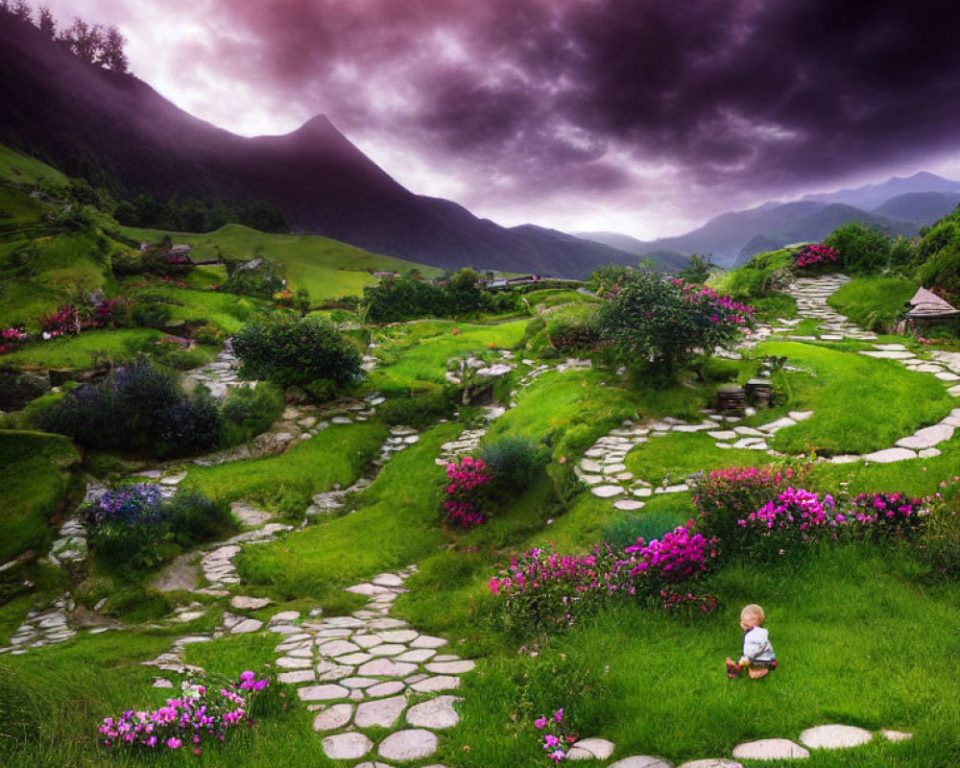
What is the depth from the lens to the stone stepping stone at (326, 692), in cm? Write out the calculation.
Edge pixels: (297, 695), (349, 690)
Physical size across the view: about 38.7 cm
Size in pixels = sqrt((349 - 297)^2 + (695 - 690)^2) = 52 px
Focal length: about 490 px
Distance from the camera = focal length * physical size / size in pixels = 490 * 38.7 / 52 = 364.7 cm
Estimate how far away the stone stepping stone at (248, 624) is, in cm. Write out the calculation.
Edge pixels: (229, 625), (263, 622)
Physical size across the view: about 35.1 cm
Size in pixels = sqrt((263 - 229)^2 + (625 - 622)^2) = 34 px
Distance from the camera = focal length * physical size / size in pixels = 490 * 35.1 / 34 = 505.9 cm
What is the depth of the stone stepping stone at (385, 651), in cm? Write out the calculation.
Edge pixels: (368, 651), (406, 649)
Physical size across the view: about 34.3 cm
Size in pixels = sqrt((406 - 368)^2 + (651 - 649)^2) = 38 px
Distance from the camera = focal length * physical size / size in pixels = 490 * 34.3 / 38 = 442.3 cm
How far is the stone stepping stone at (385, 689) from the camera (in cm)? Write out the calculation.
Edge pixels: (365, 692), (405, 685)
Physical size across the view: about 31.2 cm
Size in pixels = sqrt((405 - 365)^2 + (692 - 685)^2) = 41 px
Distance from the camera = focal length * physical size / size in pixels = 490 * 31.2 / 41 = 372.9 cm
